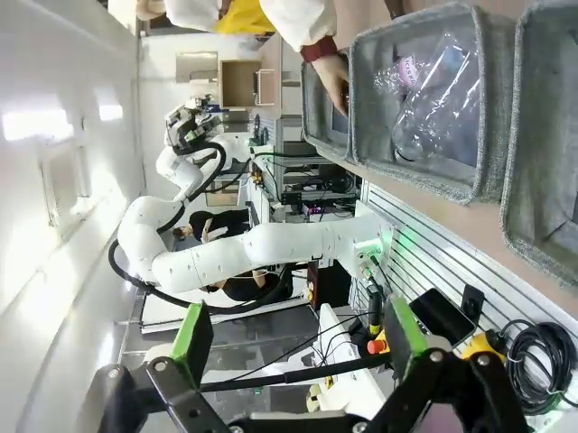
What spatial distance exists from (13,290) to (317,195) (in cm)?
225.1

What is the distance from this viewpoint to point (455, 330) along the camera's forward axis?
516 mm

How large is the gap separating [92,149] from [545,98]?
369.0cm

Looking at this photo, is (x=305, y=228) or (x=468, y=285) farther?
(x=305, y=228)

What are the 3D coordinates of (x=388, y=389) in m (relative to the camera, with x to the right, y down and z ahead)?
(0.283, 0.477, 0.824)

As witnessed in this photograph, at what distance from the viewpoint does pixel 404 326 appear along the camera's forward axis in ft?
0.407

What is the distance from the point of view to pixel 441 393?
97mm

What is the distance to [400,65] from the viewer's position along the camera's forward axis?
1.379 feet

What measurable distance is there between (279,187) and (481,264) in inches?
72.70

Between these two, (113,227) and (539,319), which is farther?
(113,227)

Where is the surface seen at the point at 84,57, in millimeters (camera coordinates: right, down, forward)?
(-2142, -1726, 2630)

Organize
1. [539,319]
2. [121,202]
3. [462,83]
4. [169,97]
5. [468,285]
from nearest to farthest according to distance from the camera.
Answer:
[462,83], [539,319], [468,285], [121,202], [169,97]

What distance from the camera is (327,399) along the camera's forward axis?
112.0cm

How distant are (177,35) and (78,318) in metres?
4.320

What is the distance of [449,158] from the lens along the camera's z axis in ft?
1.386

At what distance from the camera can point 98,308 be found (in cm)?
275.9

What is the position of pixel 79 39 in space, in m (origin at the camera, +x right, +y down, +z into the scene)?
(-2.129, -1.861, 2.458)

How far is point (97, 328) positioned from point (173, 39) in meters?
4.287

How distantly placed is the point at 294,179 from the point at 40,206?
1953 mm

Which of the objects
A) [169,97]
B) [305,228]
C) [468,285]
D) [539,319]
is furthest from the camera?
[169,97]

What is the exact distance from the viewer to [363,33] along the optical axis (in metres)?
0.437

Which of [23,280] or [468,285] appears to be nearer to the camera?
[468,285]

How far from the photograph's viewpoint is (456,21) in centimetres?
28.3
